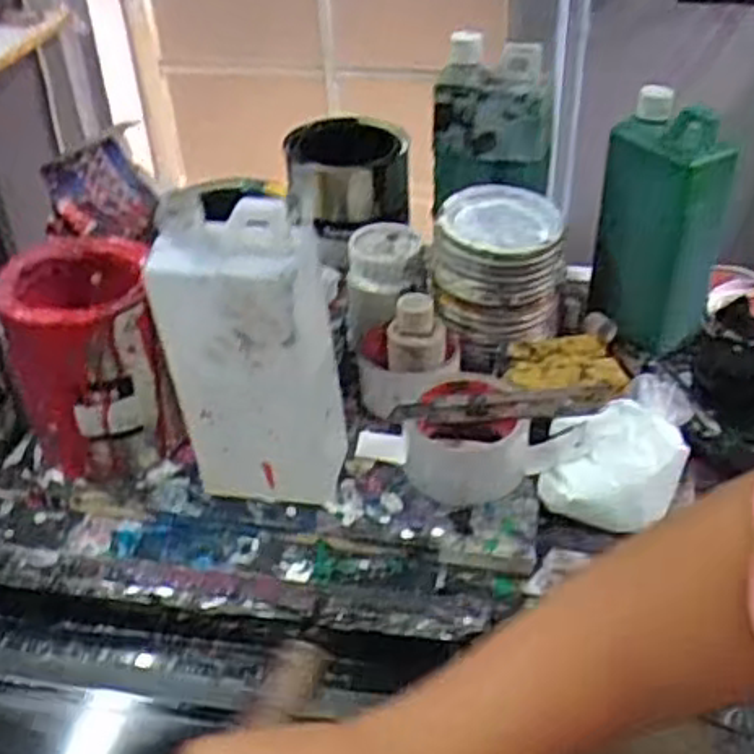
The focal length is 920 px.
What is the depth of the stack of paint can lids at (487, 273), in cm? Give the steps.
Edges: (495, 184), (496, 343)
Actual size ≈ 13.1 cm
Apparent size = √((496 - 495)² + (343 - 184)²) = 159 px
Depth = focal length · actual size / apparent size = 920 · 13.1 / 159 = 75.8 cm
